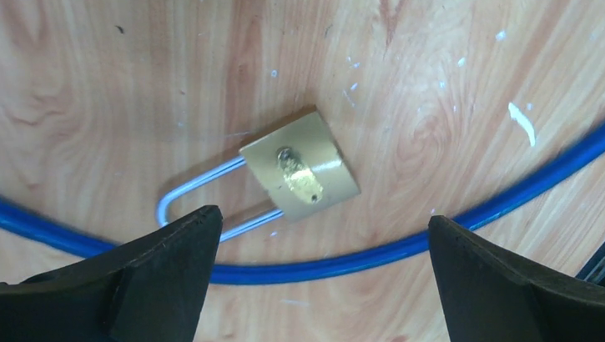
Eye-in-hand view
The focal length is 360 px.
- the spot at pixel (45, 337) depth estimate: 6 centimetres
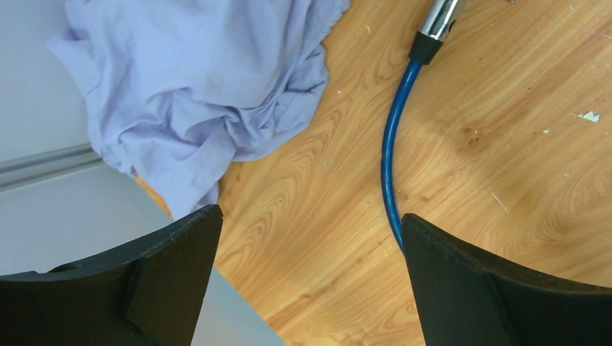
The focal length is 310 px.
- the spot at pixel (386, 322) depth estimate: 39 centimetres
